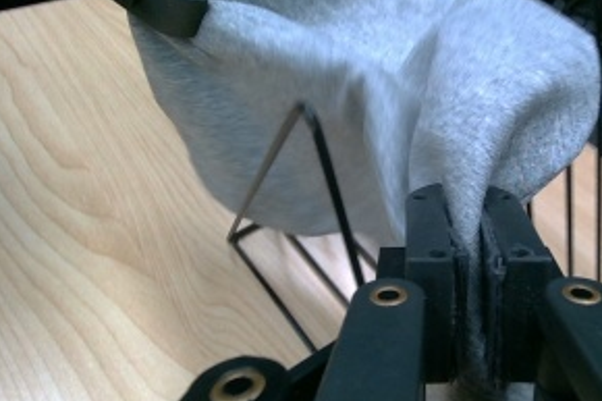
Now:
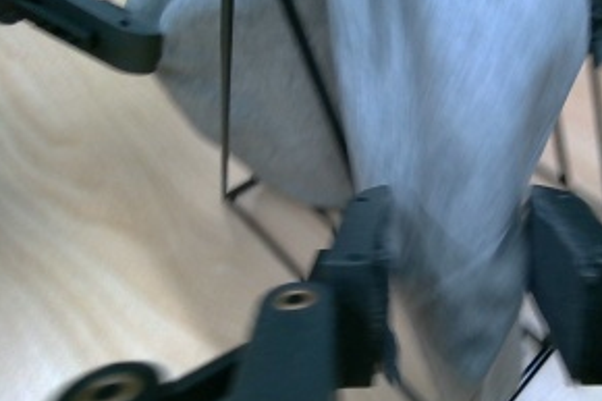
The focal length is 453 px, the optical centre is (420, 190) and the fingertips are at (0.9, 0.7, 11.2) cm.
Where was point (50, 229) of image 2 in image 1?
[61, 255]
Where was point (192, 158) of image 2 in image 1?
[198, 196]
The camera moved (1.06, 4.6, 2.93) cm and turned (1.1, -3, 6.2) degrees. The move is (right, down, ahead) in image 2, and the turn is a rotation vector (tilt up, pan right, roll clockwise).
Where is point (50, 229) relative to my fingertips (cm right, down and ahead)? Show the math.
In image 1: (61, 255)
Lens distortion: small
With the camera's turn undone = (61, 255) rotated by (-1.1, 3, -6.2) degrees = (106, 297)
Parallax in y = 297 - 229 = 68 px
Pixels from centre = 297 - 190 = 107 px
Depth = (focal length * move down - pixels from centre * move ahead) / parallax = (453 * 4.6 - 107 * 2.93) / 68 = (2083.8 - 313.51) / 68 = 1770.29 / 68 = 26.0 cm
Right of the camera ~ -21.5 cm
Down from the camera ~ 2.3 cm
Offset = (right, down, depth) - fingertips = (-21.5, 2.3, 26.0) - (0.9, 0.7, 11.2) = (-22.4, 1.6, 14.8) cm
Between the fingers? no
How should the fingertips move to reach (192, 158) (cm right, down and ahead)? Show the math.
In image 1: (198, 196)
Lens distortion: small
With the camera's turn undone = (198, 196) rotated by (-1.1, 3, -6.2) degrees = (229, 227)
Parallax in y = 227 - 158 = 69 px
Pixels from centre = 227 - 190 = 37 px
Depth = (focal length * move down - pixels from centre * move ahead) / parallax = (453 * 4.6 - 37 * 2.93) / 69 = (2083.8 - 108.41) / 69 = 1975.39 / 69 = 28.6 cm
Right of the camera = (x - centre x) * depth / focal length = (192 - 420) * 28.6 / 453 = -14.4 cm
Down from the camera = (y - centre y) * depth / focal length = (158 - 190) * 28.6 / 453 = -2.0 cm
Offset = (right, down, depth) - fingertips = (-14.4, -2.0, 28.6) - (0.9, 0.7, 11.2) = (-15.3, -2.7, 17.4) cm
Between the fingers? no
